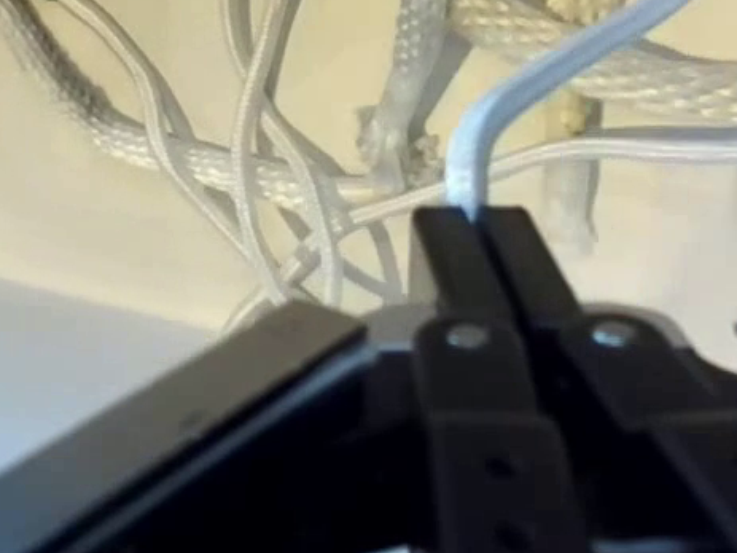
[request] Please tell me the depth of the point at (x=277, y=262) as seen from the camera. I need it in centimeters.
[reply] 42.8 cm
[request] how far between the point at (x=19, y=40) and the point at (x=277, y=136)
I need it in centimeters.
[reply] 12.1 cm
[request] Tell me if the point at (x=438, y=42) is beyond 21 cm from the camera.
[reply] yes
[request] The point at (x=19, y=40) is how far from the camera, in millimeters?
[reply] 450 mm
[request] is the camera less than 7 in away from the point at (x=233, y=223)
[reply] no
